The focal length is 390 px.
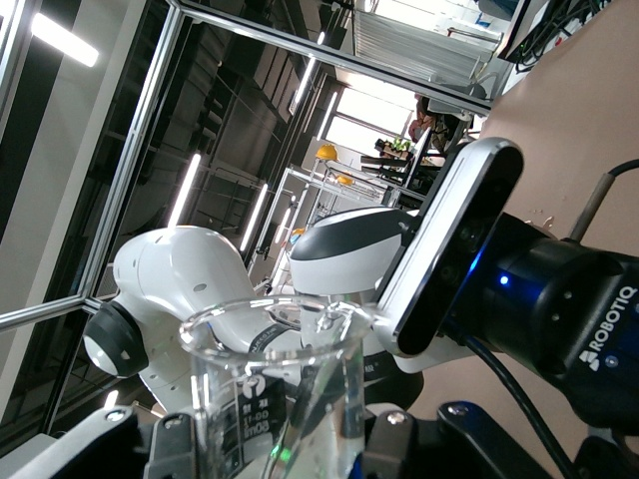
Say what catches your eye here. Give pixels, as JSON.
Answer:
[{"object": "clear glass cup", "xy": [272, 385]}]

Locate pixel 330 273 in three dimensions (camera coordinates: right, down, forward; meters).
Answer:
(0.005, 0.019, 0.224)

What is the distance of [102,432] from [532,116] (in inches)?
37.71

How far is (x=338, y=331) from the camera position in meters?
0.125

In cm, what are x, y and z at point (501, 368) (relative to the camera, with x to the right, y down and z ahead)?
(7.9, 5.6, 16.9)

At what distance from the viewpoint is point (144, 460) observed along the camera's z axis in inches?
3.79

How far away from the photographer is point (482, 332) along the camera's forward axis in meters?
0.167

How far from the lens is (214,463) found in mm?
89

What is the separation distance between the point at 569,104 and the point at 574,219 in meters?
0.284

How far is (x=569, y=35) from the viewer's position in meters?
0.815

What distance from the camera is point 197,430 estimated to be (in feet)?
0.334

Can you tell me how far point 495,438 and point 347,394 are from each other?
0.121 ft

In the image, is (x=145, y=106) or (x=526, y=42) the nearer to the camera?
(x=526, y=42)

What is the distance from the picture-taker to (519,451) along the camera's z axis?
0.281ft

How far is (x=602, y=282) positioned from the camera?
0.440 feet

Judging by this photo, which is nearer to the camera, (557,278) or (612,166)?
(557,278)

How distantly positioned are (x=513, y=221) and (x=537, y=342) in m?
0.049
